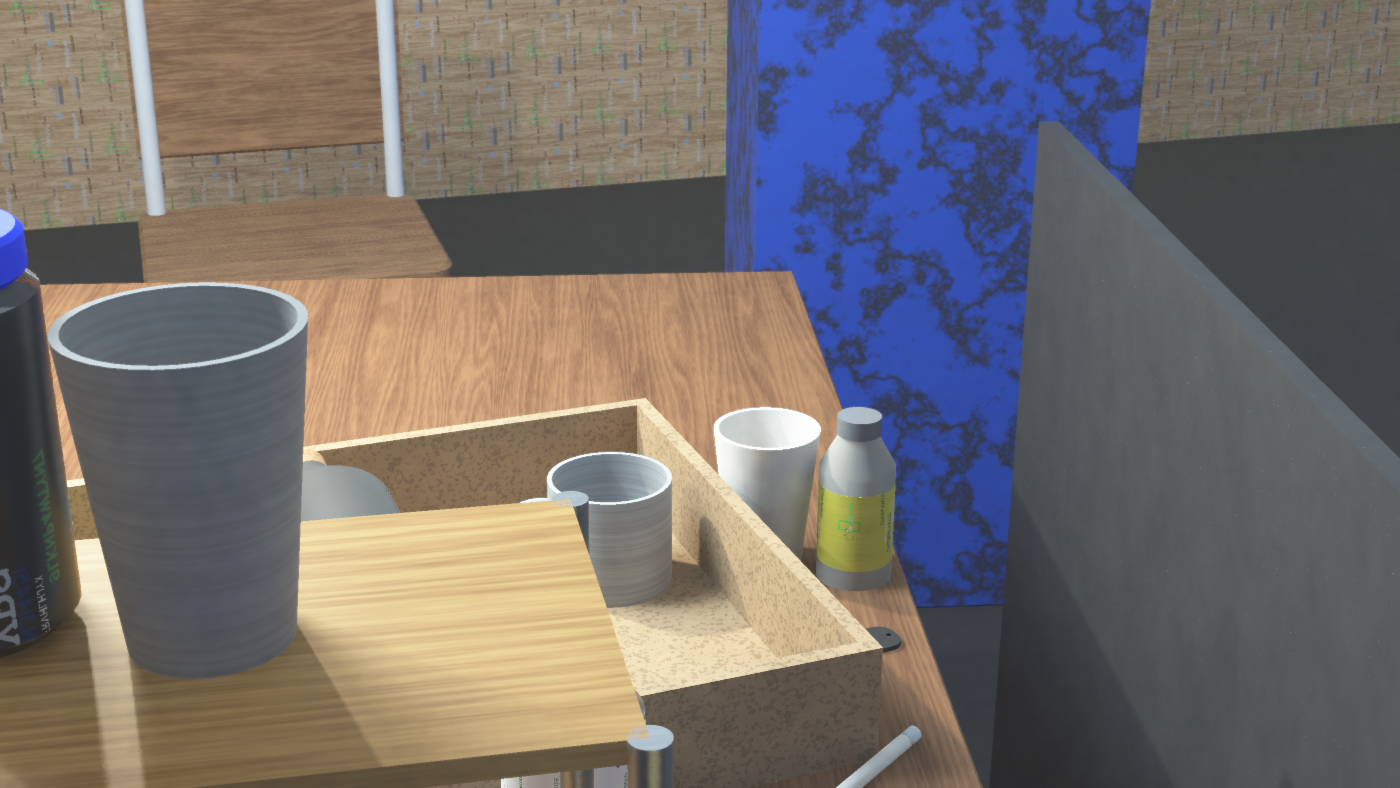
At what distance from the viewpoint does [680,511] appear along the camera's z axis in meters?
1.347

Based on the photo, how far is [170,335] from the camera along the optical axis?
0.595m

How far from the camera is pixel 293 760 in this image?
0.536m

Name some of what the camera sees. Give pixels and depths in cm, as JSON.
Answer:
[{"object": "mug", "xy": [626, 526], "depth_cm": 124.6}, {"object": "bottle", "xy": [856, 505], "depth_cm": 127.2}]

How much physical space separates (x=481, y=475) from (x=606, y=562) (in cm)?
16.9

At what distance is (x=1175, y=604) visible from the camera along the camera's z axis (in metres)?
1.509

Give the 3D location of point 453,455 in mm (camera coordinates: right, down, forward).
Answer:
(-179, 45, 1367)

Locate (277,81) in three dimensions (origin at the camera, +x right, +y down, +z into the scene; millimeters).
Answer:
(-668, -494, 2977)

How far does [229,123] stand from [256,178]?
5.299 ft

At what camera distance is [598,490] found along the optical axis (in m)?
1.322

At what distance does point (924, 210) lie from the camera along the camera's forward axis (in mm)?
2525

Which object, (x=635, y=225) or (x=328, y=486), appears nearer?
(x=328, y=486)

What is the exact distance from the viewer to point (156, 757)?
1.763 ft

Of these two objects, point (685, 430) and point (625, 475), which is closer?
point (625, 475)

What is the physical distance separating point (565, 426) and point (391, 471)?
0.132 meters

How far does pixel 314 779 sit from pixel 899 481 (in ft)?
7.153

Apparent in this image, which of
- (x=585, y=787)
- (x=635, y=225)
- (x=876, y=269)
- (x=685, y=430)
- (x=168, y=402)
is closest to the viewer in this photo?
(x=168, y=402)

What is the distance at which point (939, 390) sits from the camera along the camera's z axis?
2.626 metres
